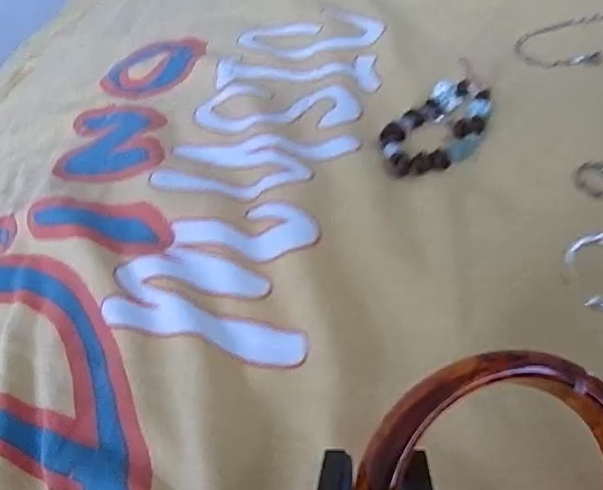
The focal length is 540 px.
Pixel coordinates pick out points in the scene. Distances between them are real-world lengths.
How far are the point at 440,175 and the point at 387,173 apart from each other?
0.085 ft

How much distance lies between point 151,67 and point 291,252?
273mm

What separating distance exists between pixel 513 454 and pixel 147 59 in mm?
421

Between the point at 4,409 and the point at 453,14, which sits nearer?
the point at 4,409

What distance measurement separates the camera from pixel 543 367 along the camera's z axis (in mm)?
116

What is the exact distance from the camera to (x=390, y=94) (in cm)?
30.5

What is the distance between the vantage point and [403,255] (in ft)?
0.731

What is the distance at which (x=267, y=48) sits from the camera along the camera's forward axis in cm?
37.7

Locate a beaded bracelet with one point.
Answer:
(437, 129)

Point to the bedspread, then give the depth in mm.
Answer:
[470,333], 191 mm

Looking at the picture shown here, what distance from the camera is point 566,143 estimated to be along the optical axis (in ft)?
0.800

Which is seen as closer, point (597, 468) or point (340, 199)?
point (597, 468)

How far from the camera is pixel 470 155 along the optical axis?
0.256m

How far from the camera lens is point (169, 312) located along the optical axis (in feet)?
0.772

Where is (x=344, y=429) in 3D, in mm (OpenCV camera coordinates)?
(15, 65, 180)

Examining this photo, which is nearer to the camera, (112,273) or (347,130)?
(112,273)

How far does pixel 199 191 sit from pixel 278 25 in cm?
18.5

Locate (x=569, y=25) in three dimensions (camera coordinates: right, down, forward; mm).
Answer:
(173, -156, 307)

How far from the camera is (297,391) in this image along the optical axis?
19.5 centimetres
